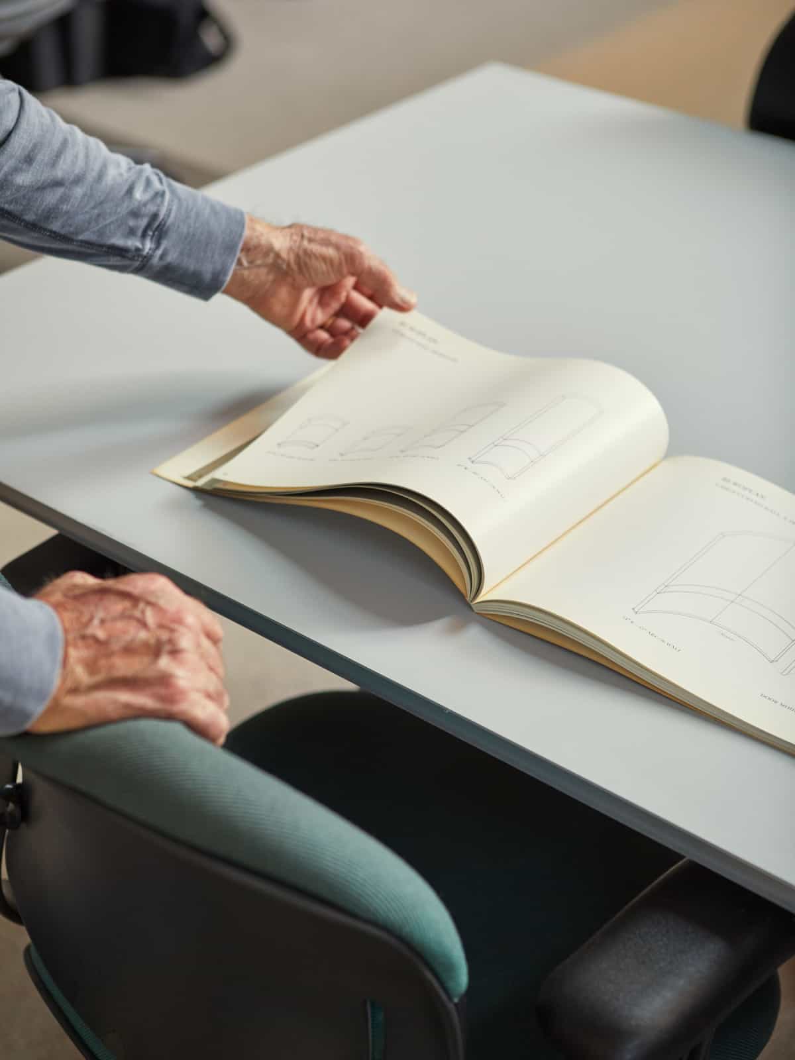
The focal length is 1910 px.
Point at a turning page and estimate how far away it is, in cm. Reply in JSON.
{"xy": [464, 437], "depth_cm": 139.3}
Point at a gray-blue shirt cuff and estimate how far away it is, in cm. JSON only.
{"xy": [195, 243], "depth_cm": 153.6}
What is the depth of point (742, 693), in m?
1.251
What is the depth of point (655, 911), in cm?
118.6
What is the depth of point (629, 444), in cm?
141.1
